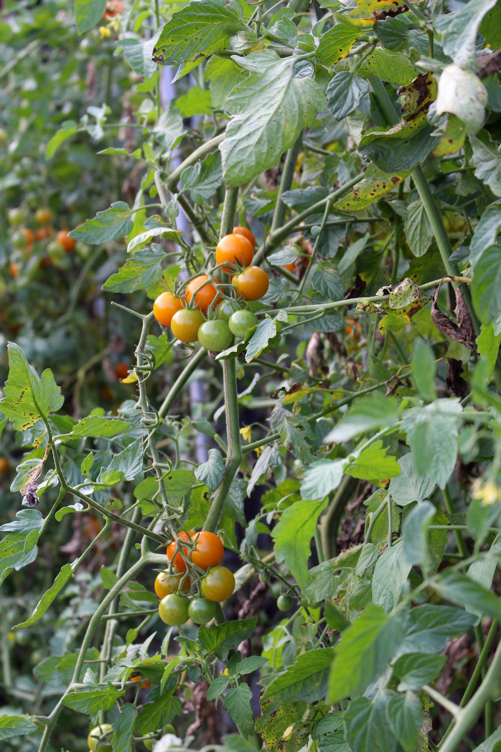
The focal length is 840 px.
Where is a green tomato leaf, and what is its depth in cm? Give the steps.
Location: (266, 114)
Endpoints: (231, 186), (291, 59)
Size in the image = sqrt((291 - 231)**2 + (186 - 59)**2) = 140 px
Real size ~ 11.5 cm
Depth = focal length * real size / size in the image = 840 * 11.5 / 140 = 69.0 cm
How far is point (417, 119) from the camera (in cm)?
72.7
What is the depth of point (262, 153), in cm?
67.1
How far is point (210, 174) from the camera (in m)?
0.865
